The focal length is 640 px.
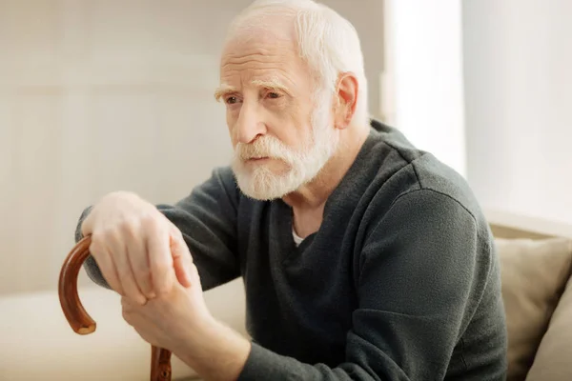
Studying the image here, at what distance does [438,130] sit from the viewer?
2.40 metres

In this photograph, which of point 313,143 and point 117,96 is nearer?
point 313,143

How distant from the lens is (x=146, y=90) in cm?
236

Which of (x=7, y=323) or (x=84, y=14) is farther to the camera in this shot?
(x=84, y=14)

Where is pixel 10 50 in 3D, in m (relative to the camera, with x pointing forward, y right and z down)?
(2.18, -0.94, -0.48)

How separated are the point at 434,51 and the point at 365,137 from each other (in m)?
1.25

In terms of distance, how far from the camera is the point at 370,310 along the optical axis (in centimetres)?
97

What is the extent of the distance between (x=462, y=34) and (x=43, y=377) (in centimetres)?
172

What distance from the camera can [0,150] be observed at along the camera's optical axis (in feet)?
7.32

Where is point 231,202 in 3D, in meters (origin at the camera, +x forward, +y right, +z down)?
(1.45, -0.12, 0.03)

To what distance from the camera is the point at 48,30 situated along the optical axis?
2213 millimetres

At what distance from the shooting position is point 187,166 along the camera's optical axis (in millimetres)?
2449

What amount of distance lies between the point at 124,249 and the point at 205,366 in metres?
0.20

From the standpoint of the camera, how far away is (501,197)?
2121mm

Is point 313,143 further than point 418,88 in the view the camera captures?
No

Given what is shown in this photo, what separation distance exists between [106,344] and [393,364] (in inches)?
34.2

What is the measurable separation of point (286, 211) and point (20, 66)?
4.41ft

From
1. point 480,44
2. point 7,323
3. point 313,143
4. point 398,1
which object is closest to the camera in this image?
point 313,143

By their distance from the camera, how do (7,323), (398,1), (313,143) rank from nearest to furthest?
1. (313,143)
2. (7,323)
3. (398,1)

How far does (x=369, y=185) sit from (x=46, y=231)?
1567mm

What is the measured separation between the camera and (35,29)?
2201mm

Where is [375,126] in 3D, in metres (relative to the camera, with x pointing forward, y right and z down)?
(1.40, 0.20, -0.14)

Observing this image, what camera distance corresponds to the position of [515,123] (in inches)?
79.1
